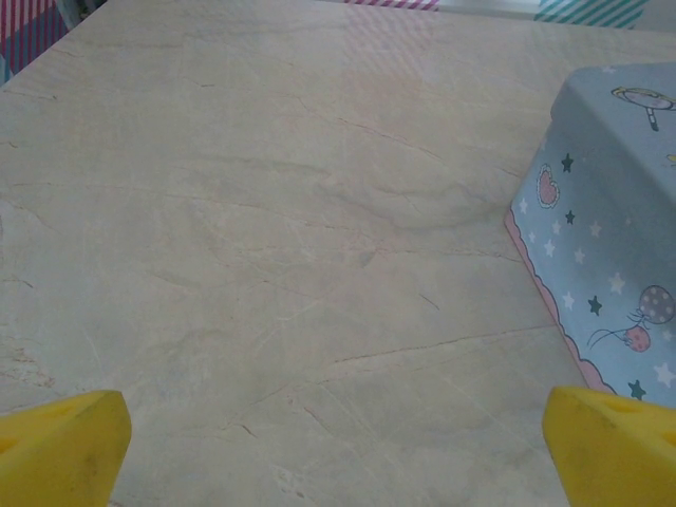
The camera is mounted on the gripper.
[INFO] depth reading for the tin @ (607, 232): 14 cm
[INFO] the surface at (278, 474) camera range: 14 cm
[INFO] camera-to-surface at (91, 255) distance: 19 cm
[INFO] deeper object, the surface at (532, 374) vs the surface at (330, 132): The surface at (330, 132)
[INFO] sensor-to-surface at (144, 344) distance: 16 cm
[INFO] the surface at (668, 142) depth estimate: 13 cm
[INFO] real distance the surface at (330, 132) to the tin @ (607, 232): 16 cm
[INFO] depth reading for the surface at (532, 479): 14 cm
